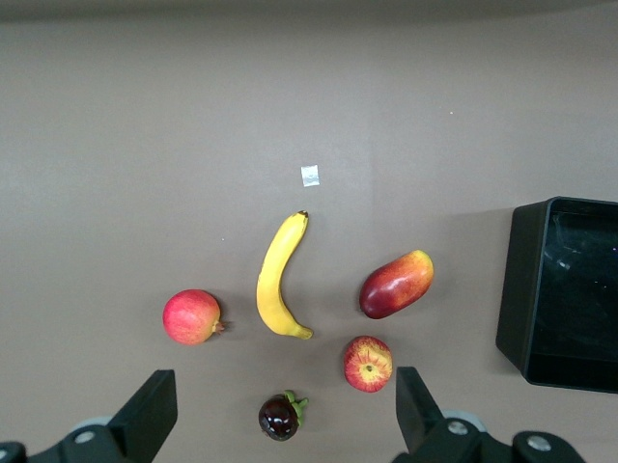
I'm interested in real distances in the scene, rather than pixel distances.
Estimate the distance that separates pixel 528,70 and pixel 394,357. 471 mm
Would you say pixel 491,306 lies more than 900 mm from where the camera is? No
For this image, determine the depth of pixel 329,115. 553 mm
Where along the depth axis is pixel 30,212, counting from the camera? 569 mm
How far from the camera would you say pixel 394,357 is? 573 mm
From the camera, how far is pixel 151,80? 554 mm
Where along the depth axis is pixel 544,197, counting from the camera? 556 mm
